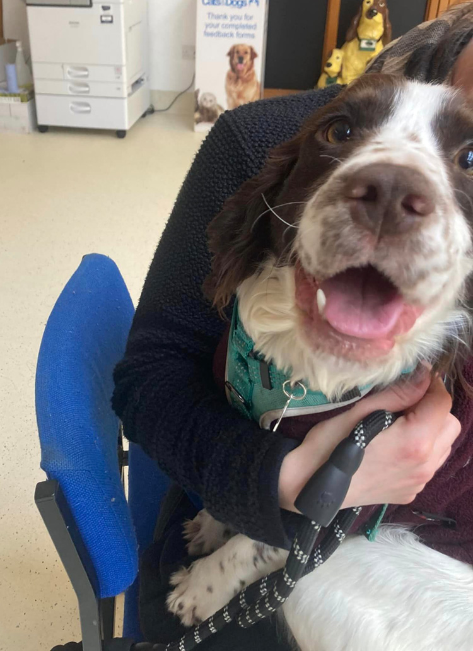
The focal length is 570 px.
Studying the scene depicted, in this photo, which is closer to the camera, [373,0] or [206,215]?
[206,215]

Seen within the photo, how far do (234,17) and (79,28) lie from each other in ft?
4.05

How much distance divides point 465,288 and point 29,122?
15.2 ft

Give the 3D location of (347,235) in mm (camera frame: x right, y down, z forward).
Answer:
(121, -98, 624)

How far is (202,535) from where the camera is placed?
1.08 m

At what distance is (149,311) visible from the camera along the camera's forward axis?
40.6 inches

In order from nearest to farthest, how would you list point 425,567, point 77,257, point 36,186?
1. point 425,567
2. point 77,257
3. point 36,186

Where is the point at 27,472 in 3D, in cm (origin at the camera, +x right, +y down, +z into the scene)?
(-67, 47, 183)

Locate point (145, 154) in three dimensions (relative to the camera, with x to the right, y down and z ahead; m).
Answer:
(-0.69, -1.30, 4.35)

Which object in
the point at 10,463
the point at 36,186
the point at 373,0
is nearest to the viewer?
the point at 10,463

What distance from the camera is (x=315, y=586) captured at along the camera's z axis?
3.10 feet

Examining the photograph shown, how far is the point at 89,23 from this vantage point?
427 cm

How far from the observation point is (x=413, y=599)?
911mm

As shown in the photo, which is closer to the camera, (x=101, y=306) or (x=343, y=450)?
(x=343, y=450)

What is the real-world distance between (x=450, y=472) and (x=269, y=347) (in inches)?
13.8

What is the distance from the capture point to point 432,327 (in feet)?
2.73

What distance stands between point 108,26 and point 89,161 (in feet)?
3.53

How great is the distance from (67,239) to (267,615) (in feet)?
8.63

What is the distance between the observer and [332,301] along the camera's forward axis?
68 centimetres

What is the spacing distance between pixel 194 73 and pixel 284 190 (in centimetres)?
482

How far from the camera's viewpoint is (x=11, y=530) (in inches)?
66.6

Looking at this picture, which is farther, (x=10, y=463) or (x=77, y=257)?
(x=77, y=257)

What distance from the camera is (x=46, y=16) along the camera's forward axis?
429cm
